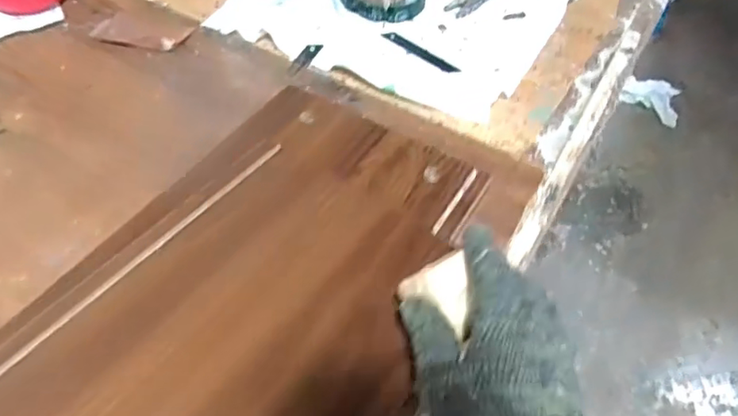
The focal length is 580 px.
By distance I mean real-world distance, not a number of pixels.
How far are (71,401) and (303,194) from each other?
206 millimetres

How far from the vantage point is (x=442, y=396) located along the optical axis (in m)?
0.300

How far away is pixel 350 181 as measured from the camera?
468 mm

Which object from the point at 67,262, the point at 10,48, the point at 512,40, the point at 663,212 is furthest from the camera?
the point at 663,212

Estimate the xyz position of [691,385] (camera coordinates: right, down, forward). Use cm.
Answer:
(74.3, 40.8, 134.1)

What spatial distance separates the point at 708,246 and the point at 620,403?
2.271 ft

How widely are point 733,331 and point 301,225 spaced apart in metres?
1.442

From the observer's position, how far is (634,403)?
131.7 centimetres

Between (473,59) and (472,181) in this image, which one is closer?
(472,181)

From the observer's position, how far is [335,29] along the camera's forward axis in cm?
64.2

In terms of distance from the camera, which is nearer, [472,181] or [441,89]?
[472,181]

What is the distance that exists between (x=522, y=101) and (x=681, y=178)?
5.006 ft

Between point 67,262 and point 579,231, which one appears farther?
point 579,231

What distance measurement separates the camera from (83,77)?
1.841ft

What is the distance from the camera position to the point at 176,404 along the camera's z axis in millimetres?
338

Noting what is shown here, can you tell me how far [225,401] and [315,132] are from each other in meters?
0.244

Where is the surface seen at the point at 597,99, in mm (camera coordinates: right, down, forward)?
(239, -113, 609)

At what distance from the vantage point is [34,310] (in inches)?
14.73

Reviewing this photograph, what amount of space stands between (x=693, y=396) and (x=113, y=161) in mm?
1350

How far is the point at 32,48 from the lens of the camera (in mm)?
584

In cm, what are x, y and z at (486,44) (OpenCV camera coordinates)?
(13.1, -18.3, 65.0)

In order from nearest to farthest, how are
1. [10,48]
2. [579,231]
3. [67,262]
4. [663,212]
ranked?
1. [67,262]
2. [10,48]
3. [579,231]
4. [663,212]

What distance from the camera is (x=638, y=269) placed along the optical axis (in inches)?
62.37
